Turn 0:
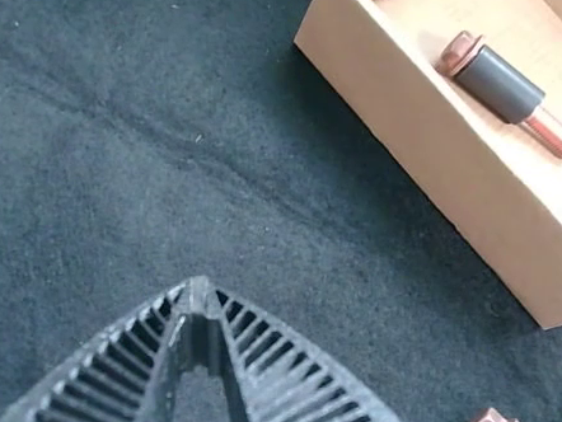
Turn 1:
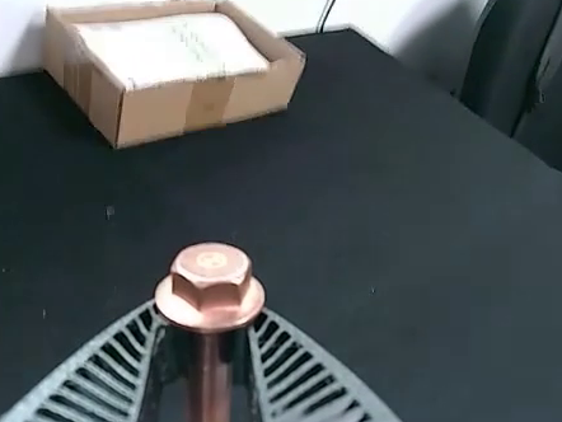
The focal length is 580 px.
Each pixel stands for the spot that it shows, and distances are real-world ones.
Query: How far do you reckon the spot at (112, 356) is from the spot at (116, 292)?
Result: About 231 mm, straight-line.
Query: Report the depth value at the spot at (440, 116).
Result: Maybe 638 mm.
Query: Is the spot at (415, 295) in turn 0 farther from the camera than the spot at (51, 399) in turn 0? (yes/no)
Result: Yes
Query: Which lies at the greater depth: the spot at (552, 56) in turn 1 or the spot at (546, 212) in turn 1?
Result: I'd go with the spot at (552, 56) in turn 1.
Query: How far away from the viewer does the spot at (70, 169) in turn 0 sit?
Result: Roughly 173 mm.
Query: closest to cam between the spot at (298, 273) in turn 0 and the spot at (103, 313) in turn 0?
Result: Should be the spot at (103, 313) in turn 0.
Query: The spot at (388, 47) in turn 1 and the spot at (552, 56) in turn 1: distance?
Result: I'd say 188 mm.
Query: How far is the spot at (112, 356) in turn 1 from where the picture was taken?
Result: 100 mm, roughly.
